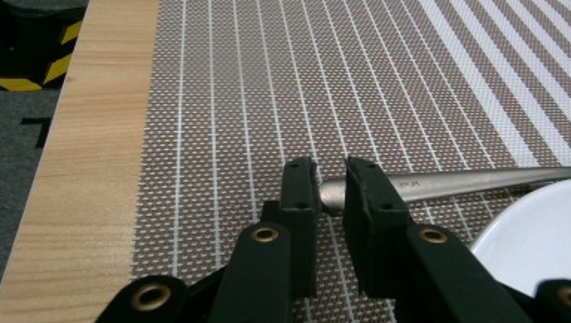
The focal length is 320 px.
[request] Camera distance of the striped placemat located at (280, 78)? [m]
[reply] It's about 0.148 meters away.
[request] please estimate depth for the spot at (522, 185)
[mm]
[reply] Close to 128 millimeters.
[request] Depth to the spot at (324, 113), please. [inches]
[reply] The spot at (324, 113) sits about 5.5 inches away.
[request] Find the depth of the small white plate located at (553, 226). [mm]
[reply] 100 millimeters or so.
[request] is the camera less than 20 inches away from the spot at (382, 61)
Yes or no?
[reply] yes
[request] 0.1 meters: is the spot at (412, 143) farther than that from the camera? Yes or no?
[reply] yes
